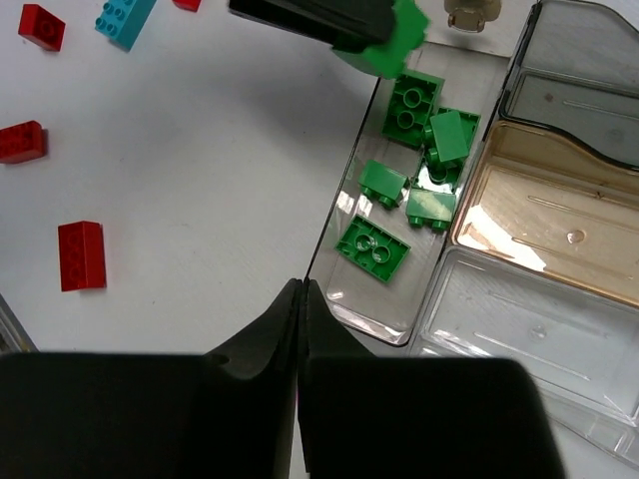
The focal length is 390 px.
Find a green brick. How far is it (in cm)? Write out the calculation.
Pixel: (415, 94)
Opposite edges: (400, 141), (422, 73)
Apparent span = √((422 − 400)² + (141 − 73)²) = 71 px
Actual span ≈ 5.0 cm
Depth = focal length × actual span ÷ apparent span = 390 × 5.0 ÷ 71 = 27.5 cm
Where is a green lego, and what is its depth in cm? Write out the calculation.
Pixel: (366, 244)
Opposite edges: (345, 232), (398, 265)
Apparent span = √((398 − 345)² + (265 − 232)²) = 62 px
Actual span ≈ 4.8 cm
Depth = focal length × actual span ÷ apparent span = 390 × 4.8 ÷ 62 = 30.2 cm
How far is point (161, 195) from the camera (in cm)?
36.7
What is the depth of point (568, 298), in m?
0.270
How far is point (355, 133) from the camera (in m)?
0.320
